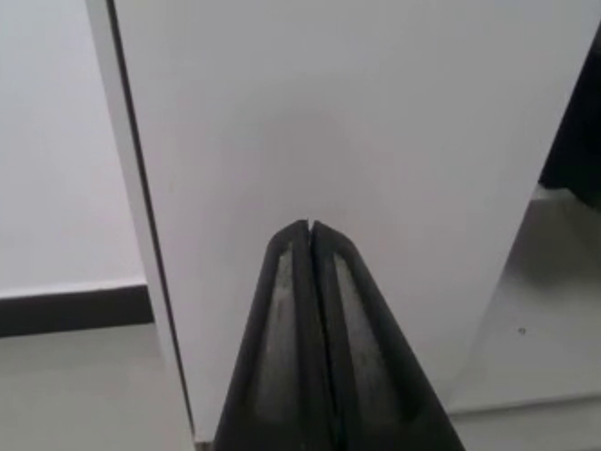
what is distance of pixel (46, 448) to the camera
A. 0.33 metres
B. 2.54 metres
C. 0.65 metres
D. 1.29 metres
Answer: C. 0.65 metres
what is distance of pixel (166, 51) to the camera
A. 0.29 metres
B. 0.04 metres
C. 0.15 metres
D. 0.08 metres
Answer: A. 0.29 metres
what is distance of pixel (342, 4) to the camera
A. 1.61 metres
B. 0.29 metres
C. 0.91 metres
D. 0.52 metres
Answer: B. 0.29 metres
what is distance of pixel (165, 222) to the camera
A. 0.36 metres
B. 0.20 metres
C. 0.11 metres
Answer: A. 0.36 metres
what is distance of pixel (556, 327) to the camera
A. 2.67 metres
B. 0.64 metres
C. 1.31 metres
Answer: B. 0.64 metres
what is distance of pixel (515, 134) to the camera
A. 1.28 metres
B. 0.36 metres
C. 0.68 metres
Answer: B. 0.36 metres
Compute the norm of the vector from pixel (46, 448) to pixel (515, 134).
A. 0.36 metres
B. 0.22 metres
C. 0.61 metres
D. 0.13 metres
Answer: C. 0.61 metres
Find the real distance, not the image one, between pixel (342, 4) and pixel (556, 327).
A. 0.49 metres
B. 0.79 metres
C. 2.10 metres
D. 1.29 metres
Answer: A. 0.49 metres
